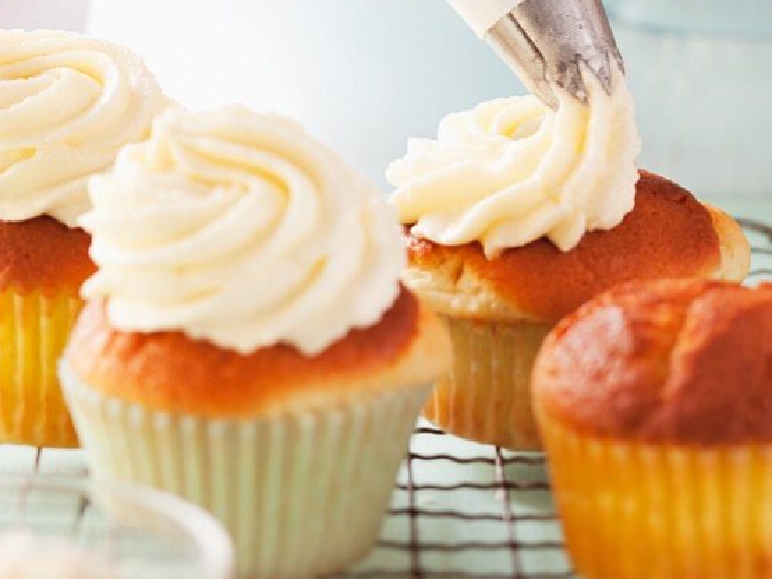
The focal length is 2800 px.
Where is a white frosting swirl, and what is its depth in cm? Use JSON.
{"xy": [238, 236], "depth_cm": 53.5}
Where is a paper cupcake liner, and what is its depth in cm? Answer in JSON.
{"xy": [264, 472], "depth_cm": 54.3}
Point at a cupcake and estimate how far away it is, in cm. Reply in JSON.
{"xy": [250, 338], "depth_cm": 53.2}
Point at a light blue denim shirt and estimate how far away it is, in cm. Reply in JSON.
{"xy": [708, 16], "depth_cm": 81.7}
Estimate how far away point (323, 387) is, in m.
0.54
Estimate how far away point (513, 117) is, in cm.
63.5
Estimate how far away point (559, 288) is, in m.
0.60
